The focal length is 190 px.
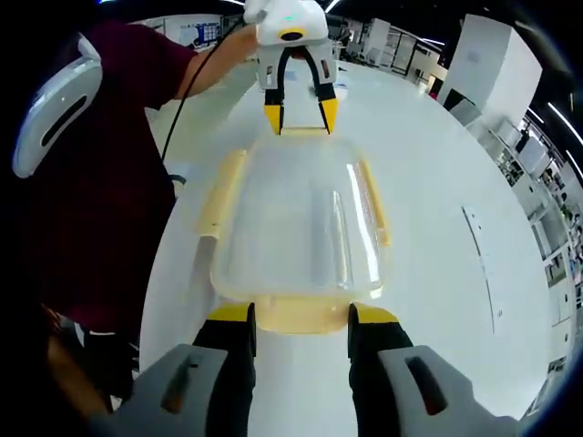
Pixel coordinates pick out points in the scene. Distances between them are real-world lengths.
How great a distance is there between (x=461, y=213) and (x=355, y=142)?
296 mm

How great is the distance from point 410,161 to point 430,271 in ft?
0.905

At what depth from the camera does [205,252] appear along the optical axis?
230 mm

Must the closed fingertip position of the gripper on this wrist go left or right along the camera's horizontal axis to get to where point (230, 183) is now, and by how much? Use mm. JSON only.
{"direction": "left", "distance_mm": 81}

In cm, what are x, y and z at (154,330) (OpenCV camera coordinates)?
(-18.8, 13.6, 15.9)

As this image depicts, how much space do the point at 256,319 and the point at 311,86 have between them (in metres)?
0.785

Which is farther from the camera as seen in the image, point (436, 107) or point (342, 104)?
point (436, 107)

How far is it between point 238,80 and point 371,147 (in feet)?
12.540

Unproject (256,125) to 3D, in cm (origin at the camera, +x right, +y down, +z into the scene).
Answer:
(-11.3, -23.3, 41.0)

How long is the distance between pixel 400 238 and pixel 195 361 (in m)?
0.297

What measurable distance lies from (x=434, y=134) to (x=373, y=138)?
0.352m

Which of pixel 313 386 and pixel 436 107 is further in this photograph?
pixel 436 107

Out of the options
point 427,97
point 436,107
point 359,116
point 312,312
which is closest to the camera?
point 312,312

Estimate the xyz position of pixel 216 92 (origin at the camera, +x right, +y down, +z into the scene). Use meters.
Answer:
(-1.468, -2.187, 2.451)

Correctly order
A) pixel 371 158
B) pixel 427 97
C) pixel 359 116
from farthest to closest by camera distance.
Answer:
1. pixel 427 97
2. pixel 359 116
3. pixel 371 158

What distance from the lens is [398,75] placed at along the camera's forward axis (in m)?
4.285

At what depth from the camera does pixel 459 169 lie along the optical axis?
432 mm

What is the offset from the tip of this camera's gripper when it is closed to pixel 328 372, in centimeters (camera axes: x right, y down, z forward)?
(1.6, 11.3, 3.8)

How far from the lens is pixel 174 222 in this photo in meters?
0.246

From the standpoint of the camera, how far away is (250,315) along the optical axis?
3.58 inches

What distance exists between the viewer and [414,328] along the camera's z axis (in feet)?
0.648

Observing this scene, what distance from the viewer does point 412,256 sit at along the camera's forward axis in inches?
10.14

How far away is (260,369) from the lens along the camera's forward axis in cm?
16.2

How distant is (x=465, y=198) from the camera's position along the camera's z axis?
357 mm

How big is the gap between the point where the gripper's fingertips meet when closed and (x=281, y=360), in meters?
0.111

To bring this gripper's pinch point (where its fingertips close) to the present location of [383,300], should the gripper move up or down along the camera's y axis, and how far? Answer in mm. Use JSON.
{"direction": "down", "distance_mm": 46}
